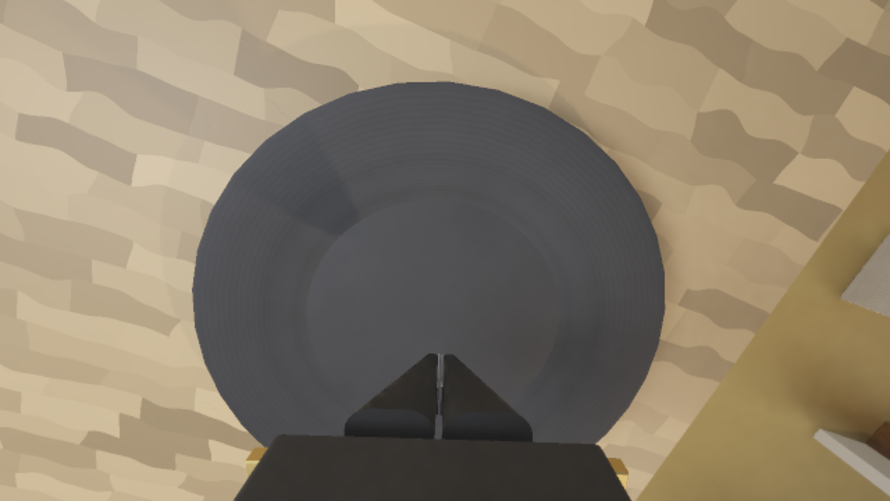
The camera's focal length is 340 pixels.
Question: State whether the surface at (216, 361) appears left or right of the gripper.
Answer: left

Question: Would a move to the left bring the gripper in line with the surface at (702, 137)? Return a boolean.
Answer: false

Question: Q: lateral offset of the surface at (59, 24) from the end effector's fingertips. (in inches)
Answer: left: 6.9 in

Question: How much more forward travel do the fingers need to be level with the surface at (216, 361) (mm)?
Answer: about 25 mm

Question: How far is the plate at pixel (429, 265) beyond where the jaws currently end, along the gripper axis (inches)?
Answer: about 1.5 in

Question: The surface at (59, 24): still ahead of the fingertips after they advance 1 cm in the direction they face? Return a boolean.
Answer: true

